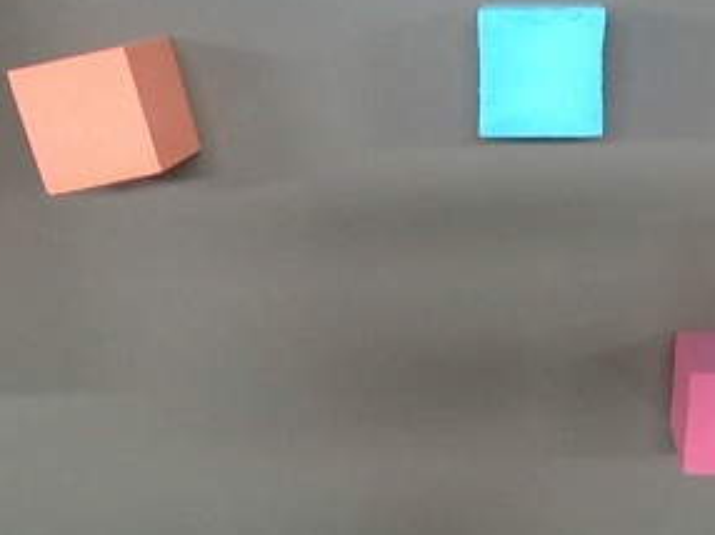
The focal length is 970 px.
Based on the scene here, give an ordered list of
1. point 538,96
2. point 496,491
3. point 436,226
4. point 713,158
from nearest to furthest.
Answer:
point 538,96, point 713,158, point 436,226, point 496,491

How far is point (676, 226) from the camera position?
20.17 inches

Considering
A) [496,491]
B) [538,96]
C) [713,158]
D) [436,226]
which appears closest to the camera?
[538,96]

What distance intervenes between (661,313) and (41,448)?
0.379 metres

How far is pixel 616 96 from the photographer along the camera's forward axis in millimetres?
498

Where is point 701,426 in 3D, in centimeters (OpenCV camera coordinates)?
(17.7, 8.3, 48.1)

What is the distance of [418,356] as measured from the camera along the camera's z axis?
22.13 inches

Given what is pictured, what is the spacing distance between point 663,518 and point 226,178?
32.5 cm

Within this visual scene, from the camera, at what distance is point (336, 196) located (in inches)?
21.35

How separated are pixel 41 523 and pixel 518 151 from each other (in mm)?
376

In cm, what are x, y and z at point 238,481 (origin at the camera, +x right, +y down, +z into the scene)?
(-6.9, 12.9, 60.6)

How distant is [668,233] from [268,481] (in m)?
0.281

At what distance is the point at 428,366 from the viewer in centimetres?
56.3

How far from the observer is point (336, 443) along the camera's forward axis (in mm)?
588

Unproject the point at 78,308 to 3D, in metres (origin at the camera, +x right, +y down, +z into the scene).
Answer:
(-0.157, 0.024, 0.590)

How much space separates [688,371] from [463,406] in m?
0.139

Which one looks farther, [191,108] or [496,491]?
[496,491]

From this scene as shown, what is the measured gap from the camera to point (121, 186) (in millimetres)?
563

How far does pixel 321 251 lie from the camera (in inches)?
21.79

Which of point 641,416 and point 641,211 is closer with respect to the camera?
point 641,211

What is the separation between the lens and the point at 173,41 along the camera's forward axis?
1.750 ft

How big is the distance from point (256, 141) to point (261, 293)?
0.087 metres

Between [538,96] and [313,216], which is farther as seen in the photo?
[313,216]
